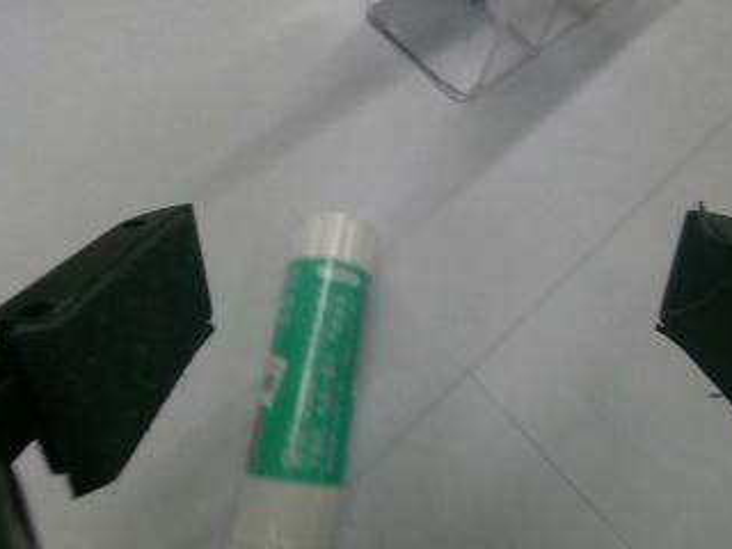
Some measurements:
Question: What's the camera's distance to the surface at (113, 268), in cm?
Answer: 7.0 cm

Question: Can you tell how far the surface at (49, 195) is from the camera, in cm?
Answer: 16.5 cm

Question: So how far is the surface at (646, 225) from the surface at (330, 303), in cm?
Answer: 12.0 cm

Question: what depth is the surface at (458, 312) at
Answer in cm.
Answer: 15.8 cm

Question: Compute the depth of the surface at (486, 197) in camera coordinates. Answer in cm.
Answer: 17.2 cm

